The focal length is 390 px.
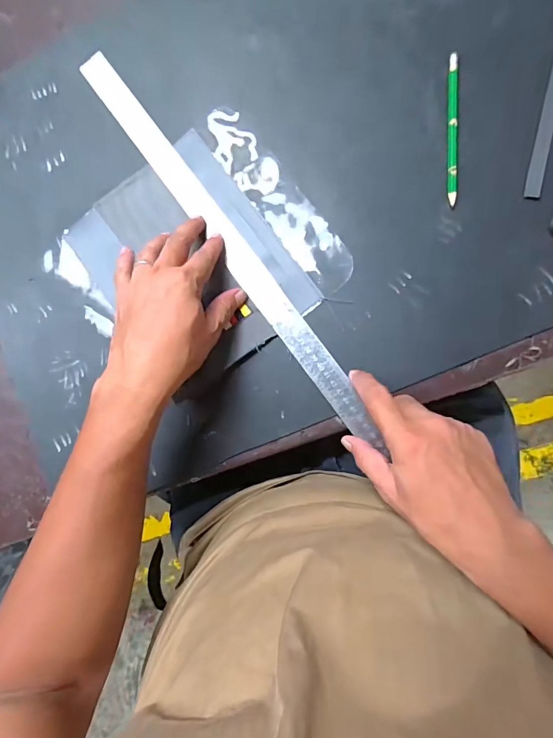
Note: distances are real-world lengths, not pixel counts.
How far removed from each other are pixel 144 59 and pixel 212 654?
21.15 inches

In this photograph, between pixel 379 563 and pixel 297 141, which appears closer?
pixel 379 563

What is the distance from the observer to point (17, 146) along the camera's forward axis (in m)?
0.426

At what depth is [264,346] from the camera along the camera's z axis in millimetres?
379

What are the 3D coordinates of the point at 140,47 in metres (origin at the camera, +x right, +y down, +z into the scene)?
(-0.141, -0.334, 0.411)

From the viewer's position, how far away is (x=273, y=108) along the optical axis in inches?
15.13

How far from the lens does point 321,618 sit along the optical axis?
244 mm

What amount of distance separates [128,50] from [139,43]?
0.52 inches

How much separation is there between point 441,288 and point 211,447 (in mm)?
263

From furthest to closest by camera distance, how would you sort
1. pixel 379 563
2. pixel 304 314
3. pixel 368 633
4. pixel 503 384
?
1. pixel 503 384
2. pixel 304 314
3. pixel 379 563
4. pixel 368 633

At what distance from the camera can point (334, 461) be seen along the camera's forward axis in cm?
42.7

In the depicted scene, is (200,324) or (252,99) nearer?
(200,324)

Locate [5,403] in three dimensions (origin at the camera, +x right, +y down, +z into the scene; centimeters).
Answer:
(-28.6, 3.6, 41.6)

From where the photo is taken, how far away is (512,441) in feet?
1.521

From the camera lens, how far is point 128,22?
0.414 m

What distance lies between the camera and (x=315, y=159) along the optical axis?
0.380m

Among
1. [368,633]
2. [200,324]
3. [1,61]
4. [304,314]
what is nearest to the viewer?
[368,633]

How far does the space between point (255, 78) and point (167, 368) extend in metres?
0.308

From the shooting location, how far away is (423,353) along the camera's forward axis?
361 mm

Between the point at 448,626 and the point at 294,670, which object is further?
the point at 448,626

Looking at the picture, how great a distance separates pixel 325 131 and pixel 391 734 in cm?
45.1

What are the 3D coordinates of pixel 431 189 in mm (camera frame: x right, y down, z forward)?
(142, -165, 363)

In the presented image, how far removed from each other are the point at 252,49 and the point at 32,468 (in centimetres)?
48.0
